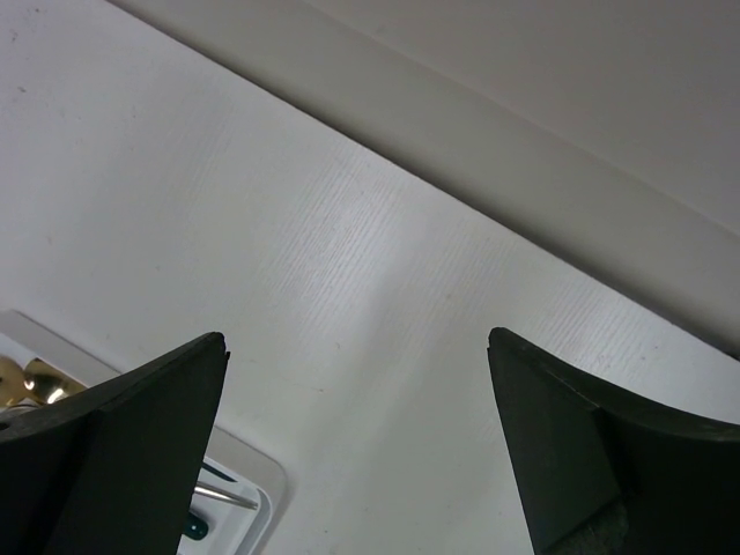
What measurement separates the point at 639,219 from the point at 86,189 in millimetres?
423

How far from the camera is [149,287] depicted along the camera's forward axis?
35.6 centimetres

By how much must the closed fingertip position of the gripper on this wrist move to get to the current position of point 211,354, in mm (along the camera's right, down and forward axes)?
(-42, 2, -15)

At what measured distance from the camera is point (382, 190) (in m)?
0.342

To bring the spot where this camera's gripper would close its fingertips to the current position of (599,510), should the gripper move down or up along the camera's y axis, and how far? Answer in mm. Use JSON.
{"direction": "down", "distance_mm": 20}

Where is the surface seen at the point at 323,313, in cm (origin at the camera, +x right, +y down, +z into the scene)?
(-3.7, 2.5, 34.8)

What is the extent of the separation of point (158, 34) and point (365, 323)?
27.4 cm

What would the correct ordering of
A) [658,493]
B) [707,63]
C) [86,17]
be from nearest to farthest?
[658,493] → [707,63] → [86,17]

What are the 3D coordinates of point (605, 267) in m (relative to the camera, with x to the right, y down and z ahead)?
(0.172, -0.010, 0.335)

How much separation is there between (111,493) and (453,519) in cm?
32.1

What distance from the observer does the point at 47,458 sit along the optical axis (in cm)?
6.8

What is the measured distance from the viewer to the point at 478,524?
0.347m

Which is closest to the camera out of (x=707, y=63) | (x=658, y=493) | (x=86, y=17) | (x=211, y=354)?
(x=658, y=493)

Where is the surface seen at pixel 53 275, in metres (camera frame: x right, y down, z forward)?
(-0.255, -0.004, 0.362)

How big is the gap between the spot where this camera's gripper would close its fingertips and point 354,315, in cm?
19.7

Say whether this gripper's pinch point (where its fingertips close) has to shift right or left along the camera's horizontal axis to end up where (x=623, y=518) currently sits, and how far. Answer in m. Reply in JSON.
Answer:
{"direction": "right", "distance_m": 0.044}

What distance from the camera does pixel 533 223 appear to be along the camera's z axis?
13.20 inches

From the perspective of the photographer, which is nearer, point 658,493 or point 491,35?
point 658,493

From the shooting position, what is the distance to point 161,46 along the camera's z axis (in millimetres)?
350

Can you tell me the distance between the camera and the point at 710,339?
33.4cm

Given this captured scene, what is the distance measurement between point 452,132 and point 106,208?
0.274 metres

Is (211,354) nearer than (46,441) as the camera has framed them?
No

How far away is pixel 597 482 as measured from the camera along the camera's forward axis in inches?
3.03

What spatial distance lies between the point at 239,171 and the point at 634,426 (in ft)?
1.084

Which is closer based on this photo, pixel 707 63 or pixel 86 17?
pixel 707 63

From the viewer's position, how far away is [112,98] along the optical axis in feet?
1.160

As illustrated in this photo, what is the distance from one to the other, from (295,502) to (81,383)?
0.190 m
